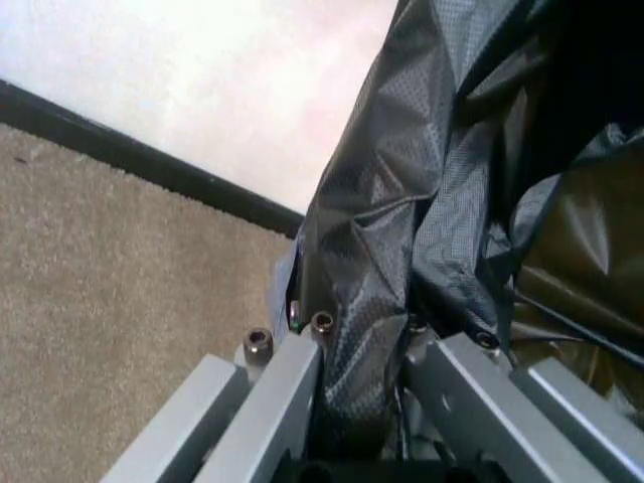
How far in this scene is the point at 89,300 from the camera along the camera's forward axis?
0.381 m

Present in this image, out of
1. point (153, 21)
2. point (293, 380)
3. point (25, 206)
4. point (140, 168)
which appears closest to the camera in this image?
point (293, 380)

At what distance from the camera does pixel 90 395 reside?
0.354m

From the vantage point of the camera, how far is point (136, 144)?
1.364 feet

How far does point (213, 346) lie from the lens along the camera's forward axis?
45.9cm

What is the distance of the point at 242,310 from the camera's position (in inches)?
19.85

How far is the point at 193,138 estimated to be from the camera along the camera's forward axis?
418mm

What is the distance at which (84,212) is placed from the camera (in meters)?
0.404

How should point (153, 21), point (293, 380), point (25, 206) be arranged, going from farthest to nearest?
1. point (25, 206)
2. point (153, 21)
3. point (293, 380)

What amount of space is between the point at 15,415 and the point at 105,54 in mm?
278

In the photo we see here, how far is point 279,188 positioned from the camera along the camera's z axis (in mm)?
506

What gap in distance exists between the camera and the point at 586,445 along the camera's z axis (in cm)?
6.4

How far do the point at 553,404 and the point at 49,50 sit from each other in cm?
43.4

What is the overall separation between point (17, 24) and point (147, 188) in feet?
0.624

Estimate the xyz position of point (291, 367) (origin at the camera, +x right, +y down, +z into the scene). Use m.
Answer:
(-0.007, 0.023, 0.078)

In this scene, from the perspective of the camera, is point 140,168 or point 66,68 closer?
point 66,68

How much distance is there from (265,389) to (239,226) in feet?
1.597

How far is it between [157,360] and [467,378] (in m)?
0.421

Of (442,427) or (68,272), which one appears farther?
(68,272)

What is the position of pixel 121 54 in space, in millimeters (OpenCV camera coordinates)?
(-200, -142, 326)

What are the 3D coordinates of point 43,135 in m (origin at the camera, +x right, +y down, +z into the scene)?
(-0.333, -0.097, 0.391)

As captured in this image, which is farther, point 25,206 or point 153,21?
point 25,206

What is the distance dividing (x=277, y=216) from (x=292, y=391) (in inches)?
19.39
